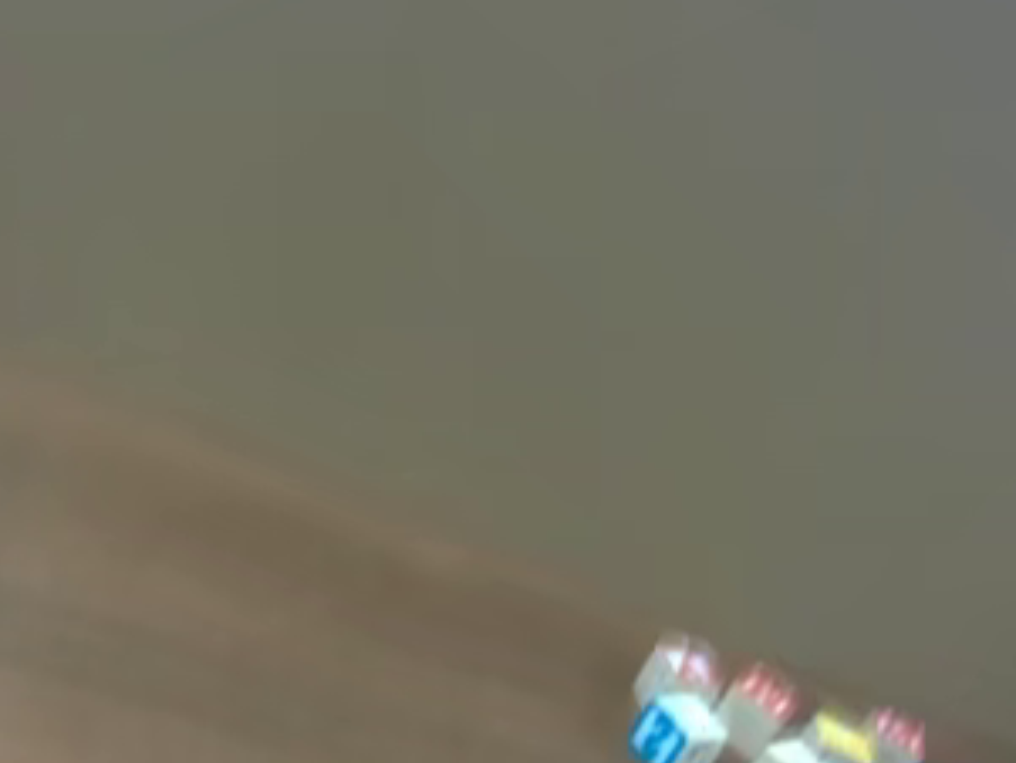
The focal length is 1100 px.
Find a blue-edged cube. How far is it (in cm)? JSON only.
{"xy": [680, 737], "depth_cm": 52.1}
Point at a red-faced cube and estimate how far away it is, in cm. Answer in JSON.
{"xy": [680, 670], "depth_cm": 57.0}
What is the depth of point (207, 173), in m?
0.576
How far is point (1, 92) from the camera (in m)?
0.560
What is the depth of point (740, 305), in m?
0.603
